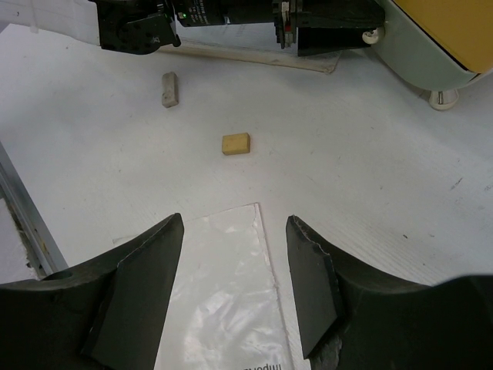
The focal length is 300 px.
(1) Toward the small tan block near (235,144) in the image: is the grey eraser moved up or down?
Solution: Down
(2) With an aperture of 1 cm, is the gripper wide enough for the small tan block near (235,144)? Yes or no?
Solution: No
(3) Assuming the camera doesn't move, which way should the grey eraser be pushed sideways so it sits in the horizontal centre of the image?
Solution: Right
